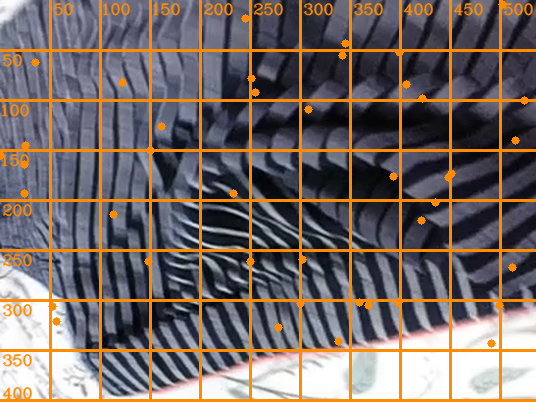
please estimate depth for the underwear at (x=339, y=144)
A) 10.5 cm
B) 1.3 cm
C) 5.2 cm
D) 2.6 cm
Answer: A)
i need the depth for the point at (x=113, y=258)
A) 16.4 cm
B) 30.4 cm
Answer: A)
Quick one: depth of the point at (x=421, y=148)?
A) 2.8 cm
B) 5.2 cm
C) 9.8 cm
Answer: C)
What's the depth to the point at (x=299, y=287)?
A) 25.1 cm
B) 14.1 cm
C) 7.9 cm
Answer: B)
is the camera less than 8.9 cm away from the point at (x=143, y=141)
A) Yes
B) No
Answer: B)
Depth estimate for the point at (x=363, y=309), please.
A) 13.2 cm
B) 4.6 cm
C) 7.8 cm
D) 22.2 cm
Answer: A)
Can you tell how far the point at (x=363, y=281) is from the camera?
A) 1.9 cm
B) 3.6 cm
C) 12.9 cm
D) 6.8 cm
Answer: C)
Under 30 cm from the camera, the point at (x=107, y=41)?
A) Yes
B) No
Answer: A)
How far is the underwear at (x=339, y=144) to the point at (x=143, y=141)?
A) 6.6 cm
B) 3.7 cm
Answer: A)
